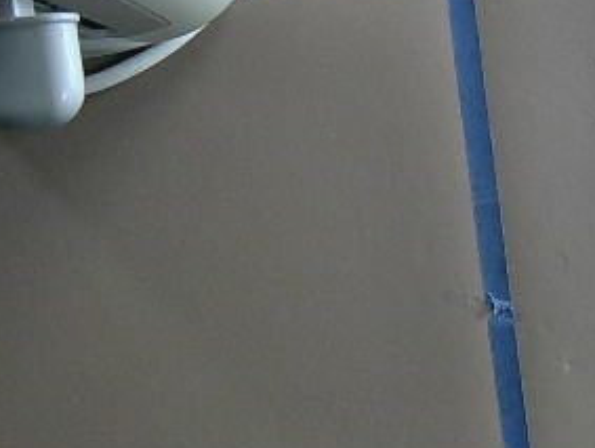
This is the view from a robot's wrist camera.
Give me the depth of pixel [320, 436]. Close to 37.0 cm.
How far away does pixel [11, 417] sit from the point where this was shot? That's 38.4 cm.
I need to know if pixel [575, 253] is closer than 70 cm to the camera. yes
Pixel [127, 415] is how far from the camera? About 37.8 cm.
what is distance of pixel [322, 345] to the camera I'd estimate 36.8 cm.
